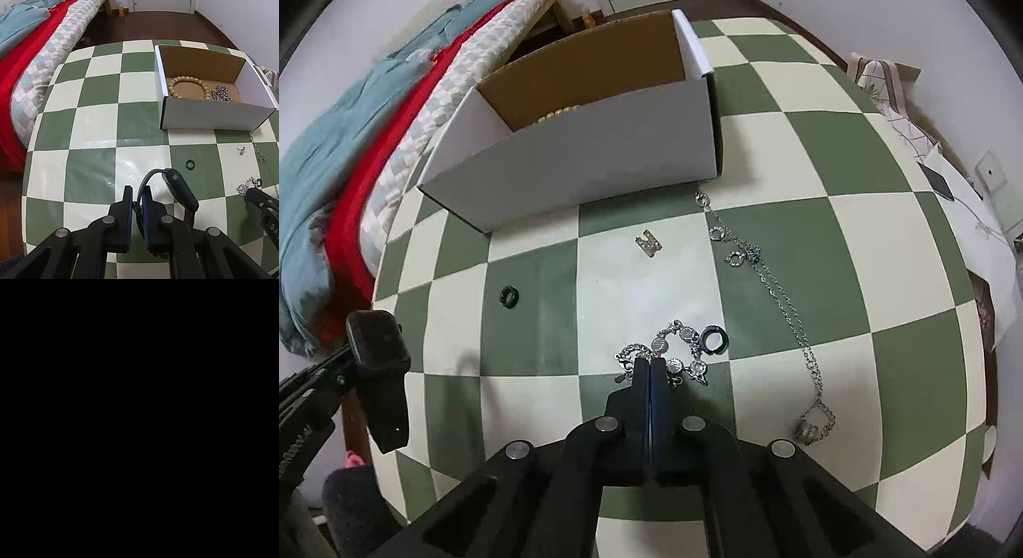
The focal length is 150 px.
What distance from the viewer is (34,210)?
0.174 metres

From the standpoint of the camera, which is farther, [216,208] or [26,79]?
[26,79]

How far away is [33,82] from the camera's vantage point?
0.296 meters

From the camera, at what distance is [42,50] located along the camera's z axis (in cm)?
35.1

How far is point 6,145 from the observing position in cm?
29.9

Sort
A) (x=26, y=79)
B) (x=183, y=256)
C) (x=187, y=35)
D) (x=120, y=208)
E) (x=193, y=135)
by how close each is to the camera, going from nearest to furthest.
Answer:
(x=183, y=256), (x=120, y=208), (x=193, y=135), (x=26, y=79), (x=187, y=35)

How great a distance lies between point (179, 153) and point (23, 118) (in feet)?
1.100

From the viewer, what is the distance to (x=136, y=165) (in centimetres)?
20.3

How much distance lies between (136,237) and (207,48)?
454 millimetres

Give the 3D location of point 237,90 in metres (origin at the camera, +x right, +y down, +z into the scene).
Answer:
(0.206, -0.107, 0.257)

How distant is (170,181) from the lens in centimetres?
10.3

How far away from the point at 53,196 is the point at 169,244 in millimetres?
190

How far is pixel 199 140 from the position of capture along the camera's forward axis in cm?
21.5

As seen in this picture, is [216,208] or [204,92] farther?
[204,92]

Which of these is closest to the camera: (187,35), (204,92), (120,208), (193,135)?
(120,208)

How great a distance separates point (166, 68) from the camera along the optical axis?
25.4cm

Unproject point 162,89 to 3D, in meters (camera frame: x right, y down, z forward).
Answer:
(0.027, -0.057, 0.165)

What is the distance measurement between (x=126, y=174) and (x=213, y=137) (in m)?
0.143

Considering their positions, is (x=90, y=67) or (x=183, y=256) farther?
(x=90, y=67)

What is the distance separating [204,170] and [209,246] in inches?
5.97

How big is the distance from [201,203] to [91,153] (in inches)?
6.66

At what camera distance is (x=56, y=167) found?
205 millimetres

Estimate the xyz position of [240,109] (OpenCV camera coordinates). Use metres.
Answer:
(0.136, -0.043, 0.169)
